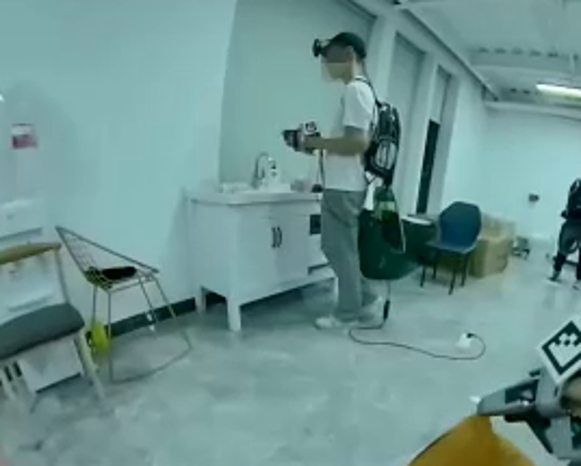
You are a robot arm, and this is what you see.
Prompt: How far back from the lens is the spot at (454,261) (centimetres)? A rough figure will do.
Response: 304

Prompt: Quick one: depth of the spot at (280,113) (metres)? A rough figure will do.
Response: 2.73

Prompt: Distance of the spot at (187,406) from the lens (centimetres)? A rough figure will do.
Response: 136

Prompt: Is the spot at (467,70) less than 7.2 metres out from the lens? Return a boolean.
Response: true

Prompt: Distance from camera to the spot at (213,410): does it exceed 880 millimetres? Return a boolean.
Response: true

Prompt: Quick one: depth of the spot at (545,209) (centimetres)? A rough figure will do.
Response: 393

